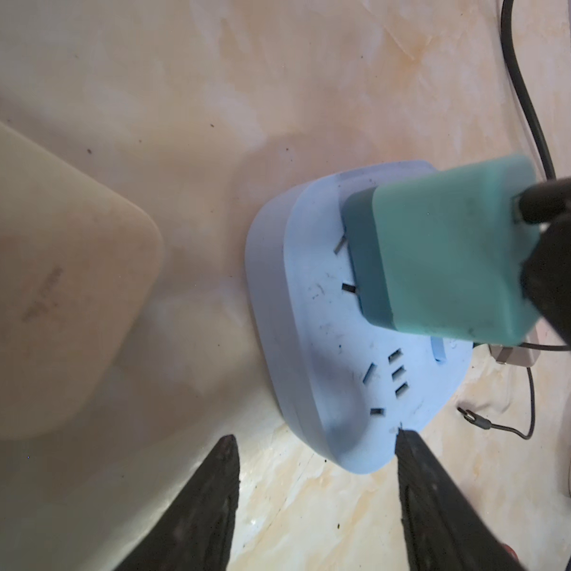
the teal charger seen at column 439, row 242 left-right relation to gripper: right
approach-axis distance from the gripper tips to the teal charger seen at column 439, row 242: 1 centimetre
wrist frame vert delta from the tool axis to the teal charger seen at column 439, row 242: 6 centimetres up
